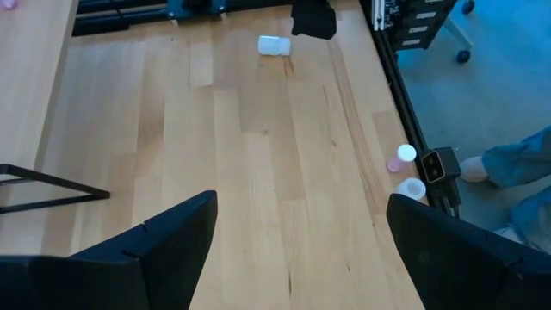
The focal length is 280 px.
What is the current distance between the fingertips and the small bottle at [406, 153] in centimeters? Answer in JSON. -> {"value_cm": 34.3}
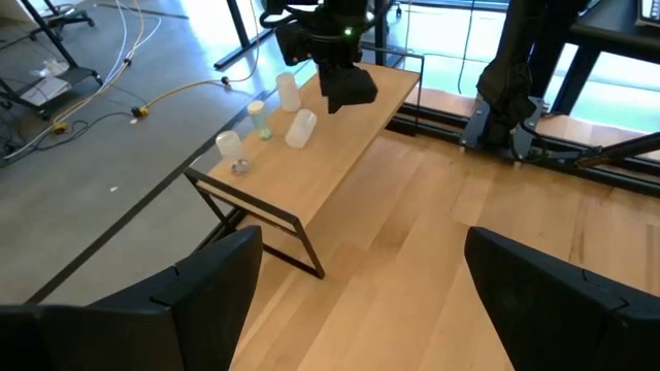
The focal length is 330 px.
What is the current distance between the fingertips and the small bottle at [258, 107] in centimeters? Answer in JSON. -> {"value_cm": 44.3}
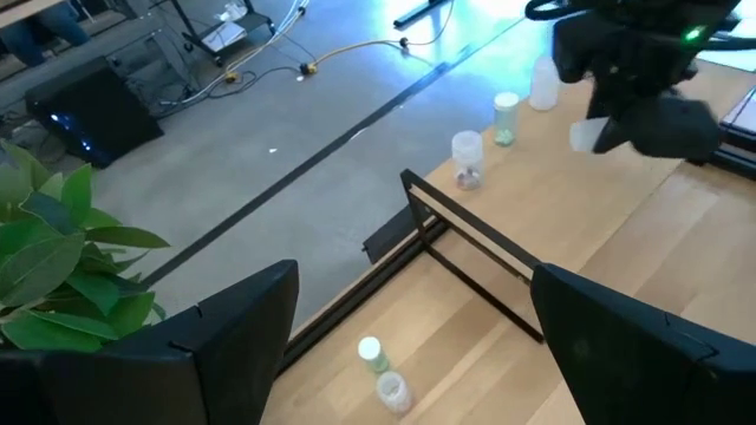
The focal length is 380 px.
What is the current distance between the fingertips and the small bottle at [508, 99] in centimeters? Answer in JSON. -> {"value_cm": 37.2}
